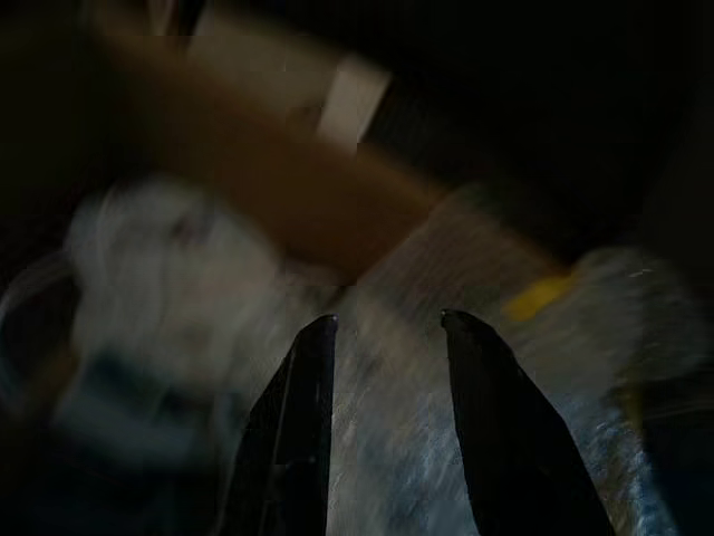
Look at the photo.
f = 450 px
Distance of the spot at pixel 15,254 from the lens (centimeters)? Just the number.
34.7
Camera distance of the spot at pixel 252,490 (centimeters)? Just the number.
6.9
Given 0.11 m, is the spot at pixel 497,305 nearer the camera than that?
no
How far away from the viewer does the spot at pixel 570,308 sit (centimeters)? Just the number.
26.0
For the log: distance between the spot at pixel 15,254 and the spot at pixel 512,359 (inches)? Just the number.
15.4
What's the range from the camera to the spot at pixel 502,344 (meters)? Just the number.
0.099
